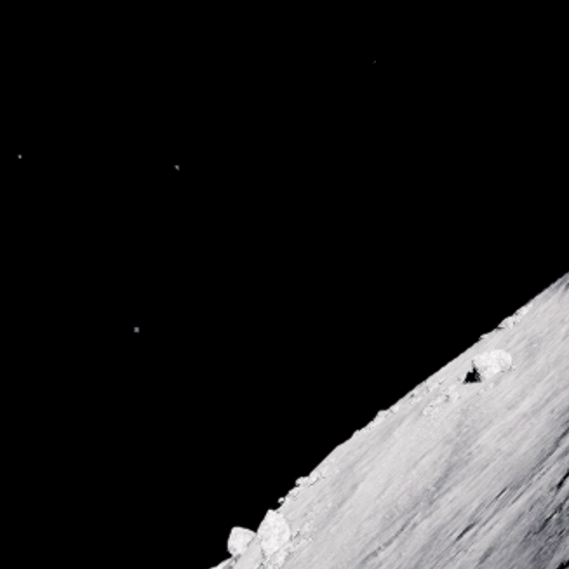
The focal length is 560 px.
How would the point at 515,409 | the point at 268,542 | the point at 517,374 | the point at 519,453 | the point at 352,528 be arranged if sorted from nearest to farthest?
the point at 519,453 < the point at 515,409 < the point at 352,528 < the point at 517,374 < the point at 268,542

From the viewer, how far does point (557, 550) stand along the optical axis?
12.3m

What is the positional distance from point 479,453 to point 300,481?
32.7 meters

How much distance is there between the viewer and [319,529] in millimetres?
42070

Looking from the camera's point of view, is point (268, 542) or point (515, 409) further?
point (268, 542)

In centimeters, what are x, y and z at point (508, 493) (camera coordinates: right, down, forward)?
(897, 838, 2033)

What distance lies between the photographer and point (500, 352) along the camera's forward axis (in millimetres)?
44582

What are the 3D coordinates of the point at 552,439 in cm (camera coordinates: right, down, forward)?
(1165, 673, 2212)

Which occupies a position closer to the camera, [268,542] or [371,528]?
[371,528]

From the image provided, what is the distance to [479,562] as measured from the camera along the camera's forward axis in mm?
16087

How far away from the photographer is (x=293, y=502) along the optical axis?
55.7 meters

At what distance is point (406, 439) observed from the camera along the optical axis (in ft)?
149

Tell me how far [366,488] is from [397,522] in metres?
11.7

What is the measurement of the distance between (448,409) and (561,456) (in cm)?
2600

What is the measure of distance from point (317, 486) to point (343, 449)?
5.92 m

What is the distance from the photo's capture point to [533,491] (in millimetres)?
18086

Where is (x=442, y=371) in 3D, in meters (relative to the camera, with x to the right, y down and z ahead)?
(17.23, 9.55, 57.88)

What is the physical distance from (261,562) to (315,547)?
30.8ft

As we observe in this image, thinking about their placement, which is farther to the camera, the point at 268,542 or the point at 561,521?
the point at 268,542

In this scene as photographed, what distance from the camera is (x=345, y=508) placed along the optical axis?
4169 centimetres

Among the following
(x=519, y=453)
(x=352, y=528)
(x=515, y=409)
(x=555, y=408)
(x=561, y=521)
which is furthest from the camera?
(x=352, y=528)

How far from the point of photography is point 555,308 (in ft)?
163

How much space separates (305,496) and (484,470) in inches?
1192
